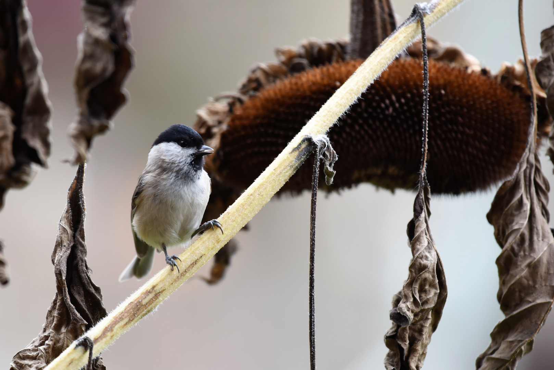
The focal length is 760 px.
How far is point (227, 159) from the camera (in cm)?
44.9
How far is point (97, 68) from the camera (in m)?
0.310
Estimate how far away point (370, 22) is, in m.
0.424
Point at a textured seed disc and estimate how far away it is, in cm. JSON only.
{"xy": [385, 129], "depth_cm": 41.9}
